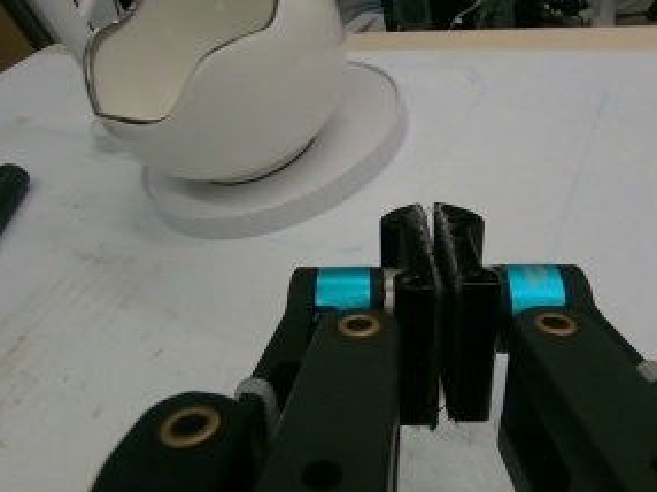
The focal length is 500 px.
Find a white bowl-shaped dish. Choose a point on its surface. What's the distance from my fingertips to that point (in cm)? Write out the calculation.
Where the fingertips would meet: pixel (427, 304), depth ≈ 11.2 cm
White bowl-shaped dish: pixel (214, 74), depth ≈ 20.5 cm
Ahead = object depth - fingertip depth = 20.5 - 11.2 = 9.3 cm
Right of the fingertips ≈ -8.0 cm
Down from the fingertips ≈ -8.9 cm
Total distance = sqrt(ahead^2 + right^2 + down^2) = sqrt(9.3^2 + (-8.0)^2 + (-8.9)^2) = 15.2 cm
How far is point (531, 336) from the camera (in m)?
0.073
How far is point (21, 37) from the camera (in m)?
1.691
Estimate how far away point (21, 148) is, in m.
0.419
